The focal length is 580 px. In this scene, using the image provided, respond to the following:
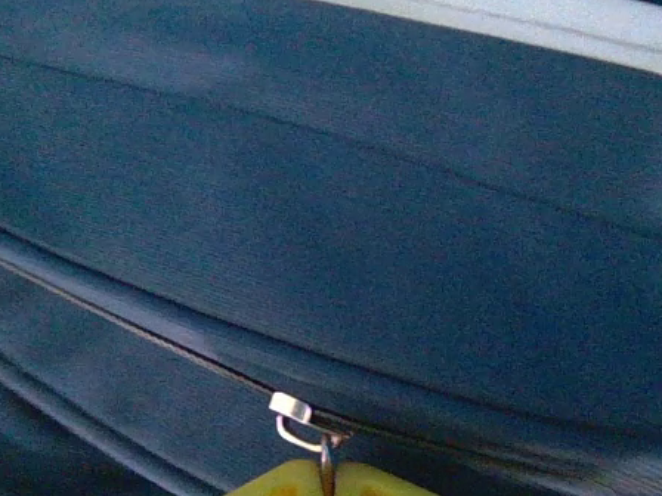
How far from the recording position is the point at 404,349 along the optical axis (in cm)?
9.3

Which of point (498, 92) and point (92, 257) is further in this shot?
point (92, 257)

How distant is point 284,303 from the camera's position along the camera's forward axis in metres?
0.100

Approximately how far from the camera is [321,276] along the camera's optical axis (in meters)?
0.098

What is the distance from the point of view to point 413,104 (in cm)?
9.5

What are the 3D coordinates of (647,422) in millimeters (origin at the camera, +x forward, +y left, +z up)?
(82, -46, -25)

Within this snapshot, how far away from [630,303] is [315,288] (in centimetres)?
4.8

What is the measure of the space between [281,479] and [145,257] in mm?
51

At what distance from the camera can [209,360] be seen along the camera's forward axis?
0.106 m

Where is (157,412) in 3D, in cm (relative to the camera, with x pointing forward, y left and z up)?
(11.5, 3.5, -3.3)

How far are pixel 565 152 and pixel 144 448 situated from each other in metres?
0.096

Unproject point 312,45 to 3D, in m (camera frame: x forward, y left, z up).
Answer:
(0.101, 0.003, 0.035)

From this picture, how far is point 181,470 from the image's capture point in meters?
0.112

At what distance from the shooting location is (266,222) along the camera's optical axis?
0.102 meters

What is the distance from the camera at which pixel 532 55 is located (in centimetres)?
9.0

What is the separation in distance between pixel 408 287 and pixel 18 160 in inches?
3.44

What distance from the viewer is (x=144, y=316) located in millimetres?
109

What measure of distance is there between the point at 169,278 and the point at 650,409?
3.24 inches

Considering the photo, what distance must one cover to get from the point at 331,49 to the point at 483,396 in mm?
62

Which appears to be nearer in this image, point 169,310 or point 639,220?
point 639,220

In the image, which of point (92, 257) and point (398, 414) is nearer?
point (398, 414)
